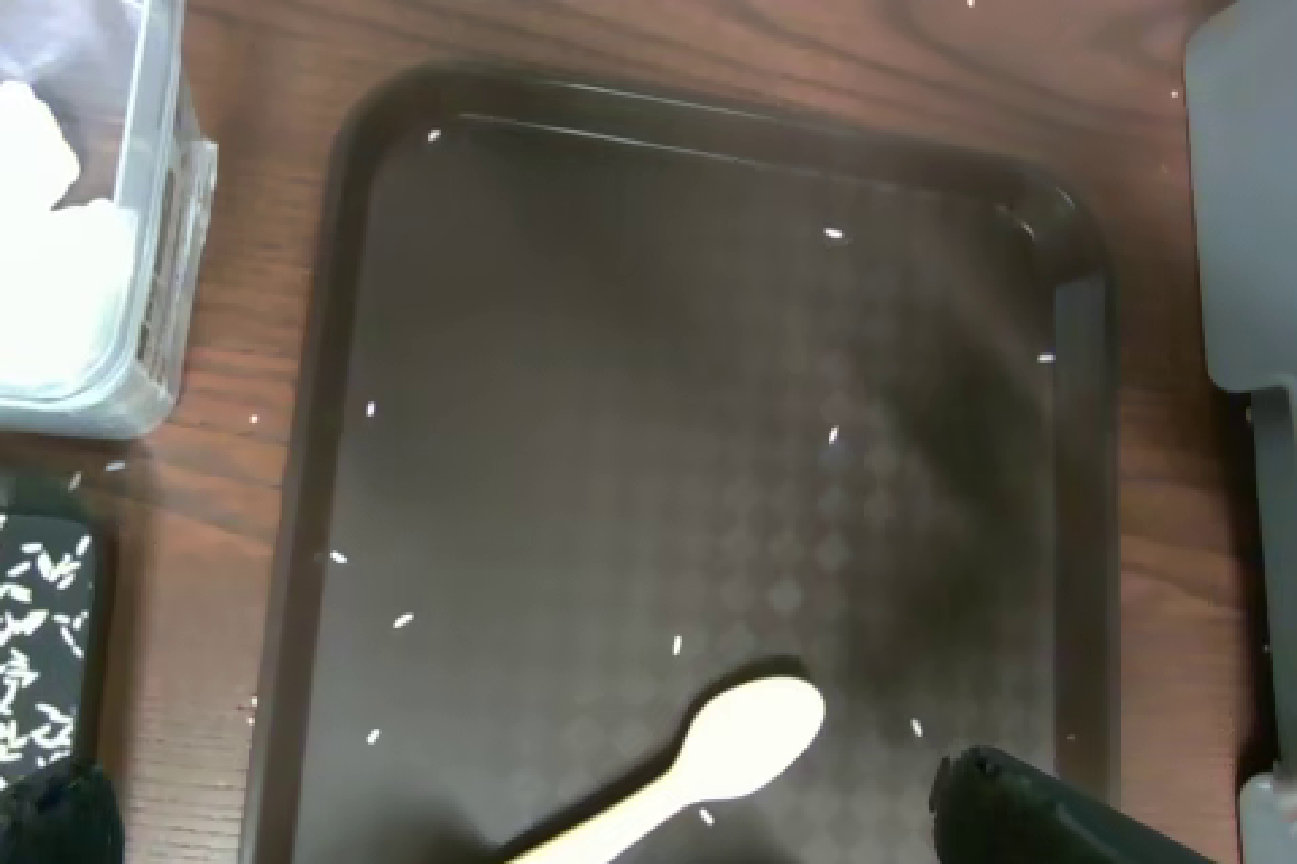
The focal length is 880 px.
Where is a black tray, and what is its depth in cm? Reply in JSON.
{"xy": [716, 329], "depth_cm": 32.7}
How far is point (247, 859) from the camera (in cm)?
27.8
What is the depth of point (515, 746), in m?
0.30
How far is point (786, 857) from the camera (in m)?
0.30
